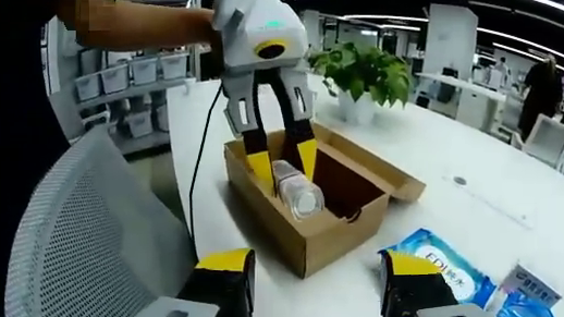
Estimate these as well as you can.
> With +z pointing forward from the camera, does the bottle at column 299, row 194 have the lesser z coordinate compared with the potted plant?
yes
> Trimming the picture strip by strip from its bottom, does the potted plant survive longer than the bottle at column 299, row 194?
yes
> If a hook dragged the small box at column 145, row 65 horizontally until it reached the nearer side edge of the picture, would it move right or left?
left
